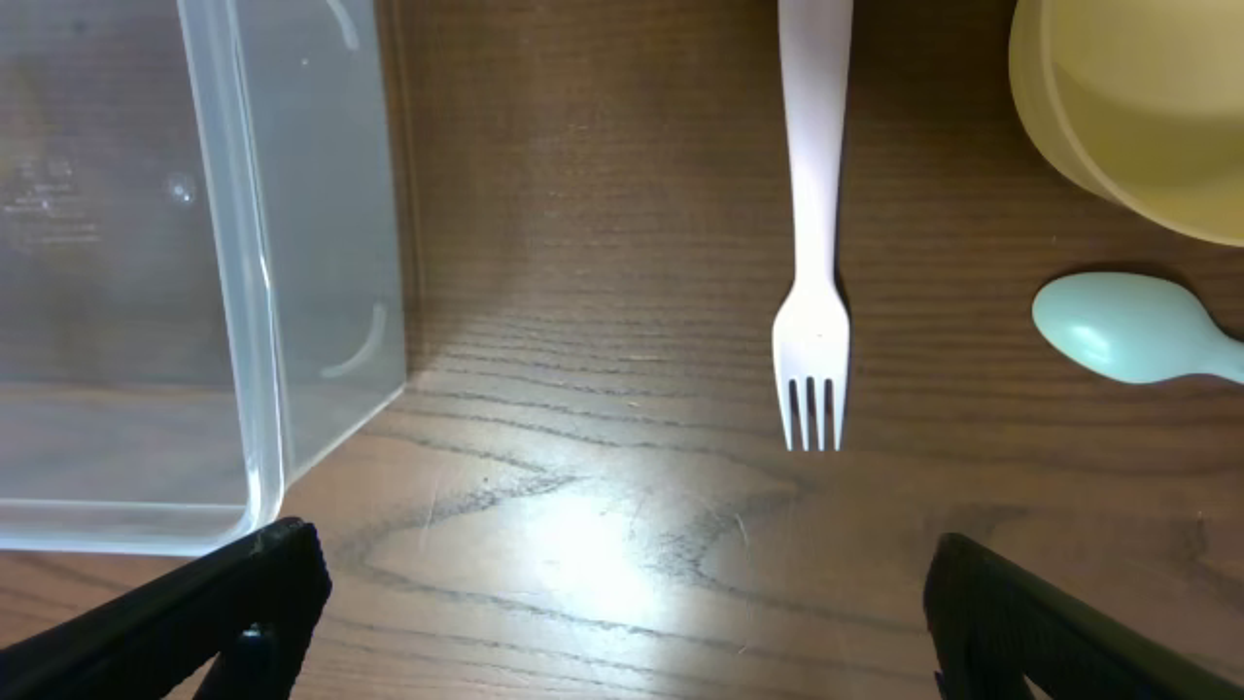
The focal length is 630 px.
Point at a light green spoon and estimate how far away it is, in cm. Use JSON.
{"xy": [1124, 321], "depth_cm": 19.6}
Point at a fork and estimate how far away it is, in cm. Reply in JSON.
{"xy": [809, 323], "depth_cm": 21.3}
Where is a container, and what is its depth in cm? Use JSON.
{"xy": [205, 356], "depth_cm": 25.4}
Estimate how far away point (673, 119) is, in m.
0.21
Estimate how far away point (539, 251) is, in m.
0.23
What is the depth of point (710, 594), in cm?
24.6
